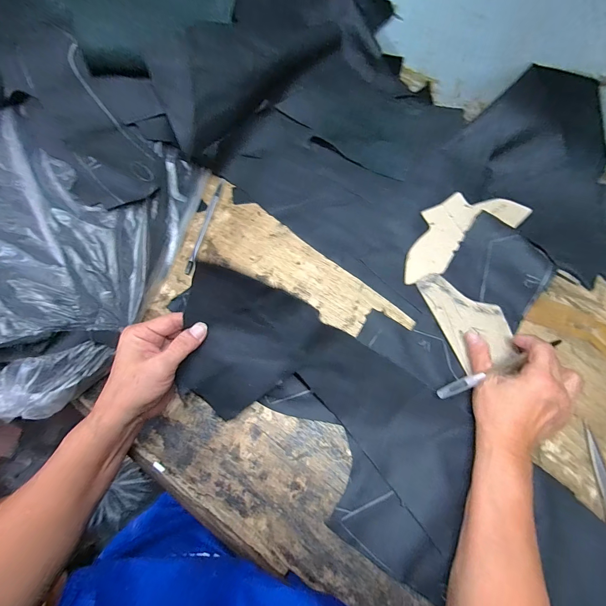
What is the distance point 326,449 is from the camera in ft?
1.06

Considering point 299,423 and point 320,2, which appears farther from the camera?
point 320,2

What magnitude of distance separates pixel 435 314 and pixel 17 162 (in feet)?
1.56

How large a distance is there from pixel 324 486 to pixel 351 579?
78 millimetres

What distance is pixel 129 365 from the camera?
268 mm

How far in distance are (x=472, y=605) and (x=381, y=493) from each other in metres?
0.10

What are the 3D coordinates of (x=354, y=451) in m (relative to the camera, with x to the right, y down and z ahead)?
(0.053, 0.154, 0.321)

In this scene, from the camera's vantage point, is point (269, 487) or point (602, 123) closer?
point (269, 487)

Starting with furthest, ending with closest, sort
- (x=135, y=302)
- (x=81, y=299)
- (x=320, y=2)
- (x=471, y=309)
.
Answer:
(x=320, y=2) → (x=471, y=309) → (x=135, y=302) → (x=81, y=299)

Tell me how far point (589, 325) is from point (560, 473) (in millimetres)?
177

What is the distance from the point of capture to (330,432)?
1.078 feet

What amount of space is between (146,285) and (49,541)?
23.5cm

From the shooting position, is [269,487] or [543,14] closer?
[269,487]

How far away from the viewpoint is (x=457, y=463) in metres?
0.32

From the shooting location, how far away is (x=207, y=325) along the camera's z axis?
0.30 metres

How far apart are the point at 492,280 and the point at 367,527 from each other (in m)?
0.31

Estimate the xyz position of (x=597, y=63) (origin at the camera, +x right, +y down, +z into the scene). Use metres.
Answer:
(0.335, -0.273, 0.354)

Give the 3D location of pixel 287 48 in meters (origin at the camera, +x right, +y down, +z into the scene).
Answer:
(-0.020, -0.326, 0.399)

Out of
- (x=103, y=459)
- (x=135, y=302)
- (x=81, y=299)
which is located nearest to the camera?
(x=103, y=459)

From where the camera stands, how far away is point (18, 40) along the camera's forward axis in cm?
29.1

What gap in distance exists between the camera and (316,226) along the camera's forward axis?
0.42m

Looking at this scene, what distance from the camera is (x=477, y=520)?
272 mm

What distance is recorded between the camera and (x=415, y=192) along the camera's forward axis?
1.364 feet
